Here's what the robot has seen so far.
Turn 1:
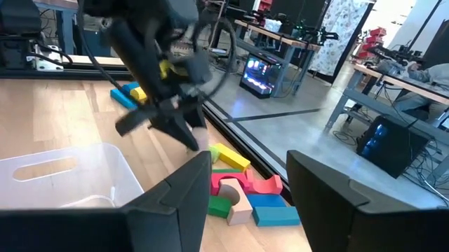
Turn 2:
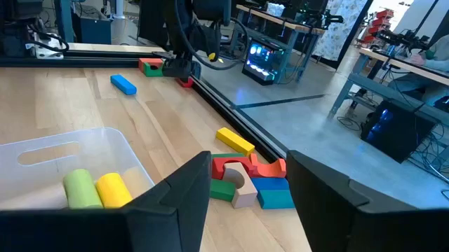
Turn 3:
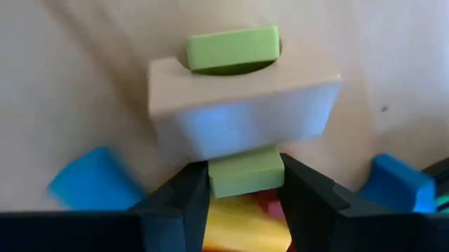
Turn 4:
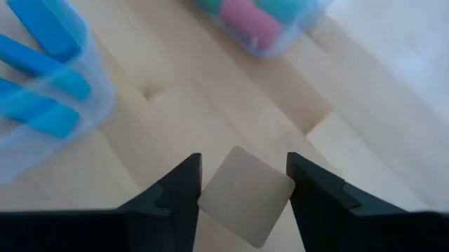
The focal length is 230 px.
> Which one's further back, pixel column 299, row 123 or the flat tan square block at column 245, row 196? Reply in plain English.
It's pixel column 299, row 123.
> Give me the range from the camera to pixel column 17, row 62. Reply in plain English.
Looks like 17.9 cm.
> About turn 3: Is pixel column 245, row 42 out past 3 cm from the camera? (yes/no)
Yes
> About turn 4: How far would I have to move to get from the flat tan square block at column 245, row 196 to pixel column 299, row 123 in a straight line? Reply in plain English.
I get 14.6 cm.
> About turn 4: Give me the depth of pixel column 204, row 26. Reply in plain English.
It's roughly 24.7 cm from the lens.
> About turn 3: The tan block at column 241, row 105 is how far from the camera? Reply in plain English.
Roughly 7.1 cm.
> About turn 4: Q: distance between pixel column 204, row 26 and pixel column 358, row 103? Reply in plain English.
About 18.3 cm apart.
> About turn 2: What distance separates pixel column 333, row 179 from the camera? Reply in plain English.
The camera is 7.6 cm from pixel column 333, row 179.
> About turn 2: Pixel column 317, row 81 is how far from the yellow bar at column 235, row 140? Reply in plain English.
426.6 cm or so.
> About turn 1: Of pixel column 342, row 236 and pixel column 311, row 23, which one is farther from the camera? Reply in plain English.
Pixel column 311, row 23 is further.
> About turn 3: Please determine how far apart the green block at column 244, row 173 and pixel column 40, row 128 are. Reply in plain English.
Roughly 9.3 cm.
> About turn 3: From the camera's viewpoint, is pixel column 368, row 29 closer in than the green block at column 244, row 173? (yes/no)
No
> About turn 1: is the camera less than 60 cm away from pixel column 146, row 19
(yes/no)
Yes
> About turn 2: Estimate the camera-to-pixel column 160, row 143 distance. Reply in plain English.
I'd estimate 40.2 cm.
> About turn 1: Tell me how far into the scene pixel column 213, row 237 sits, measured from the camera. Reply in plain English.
It's roughly 29.9 cm from the lens.
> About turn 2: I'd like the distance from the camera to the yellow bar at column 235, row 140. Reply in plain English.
I'd say 43.3 cm.
